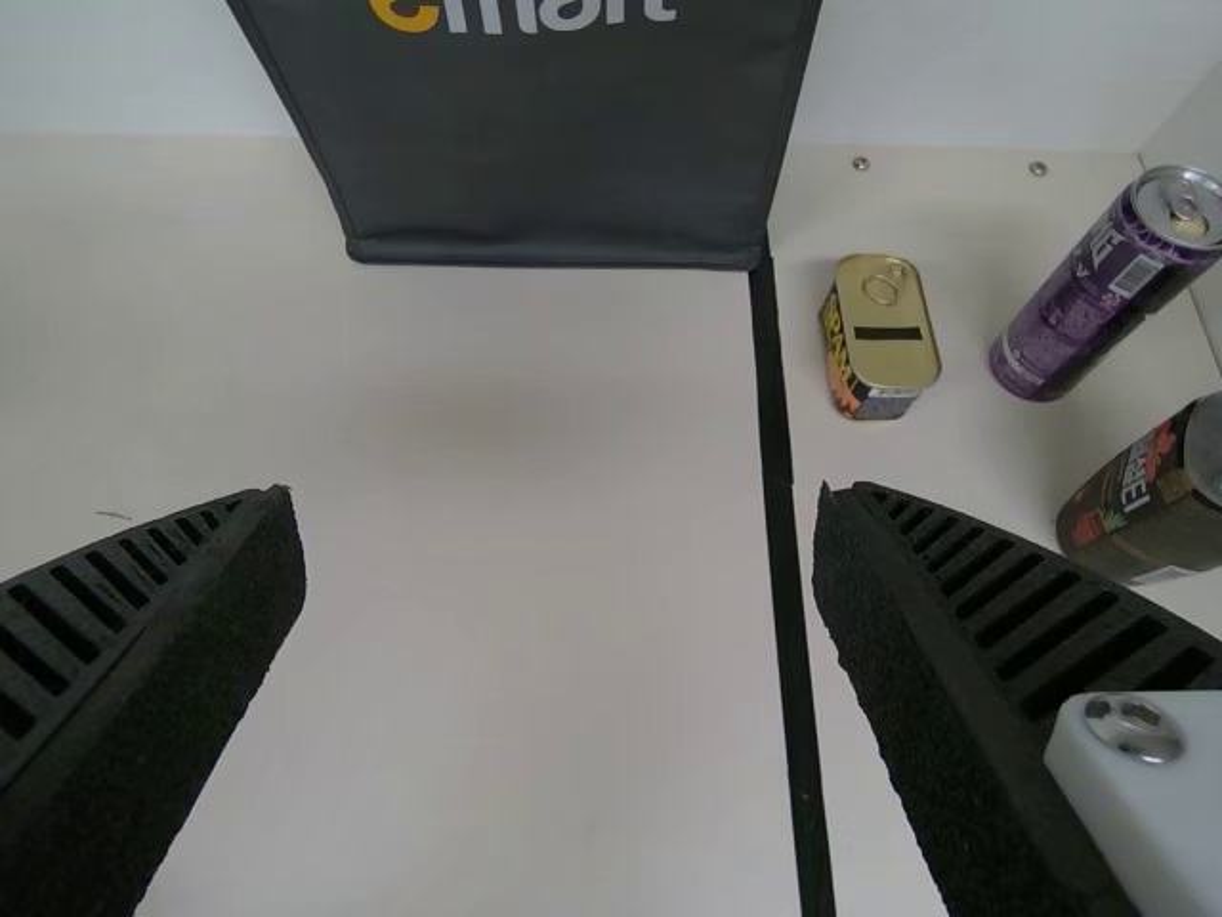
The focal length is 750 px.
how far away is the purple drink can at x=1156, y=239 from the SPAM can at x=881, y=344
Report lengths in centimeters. 14.5 cm.
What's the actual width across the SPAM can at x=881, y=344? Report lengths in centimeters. 6.4 cm.
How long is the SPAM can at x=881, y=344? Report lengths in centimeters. 10.9 cm.
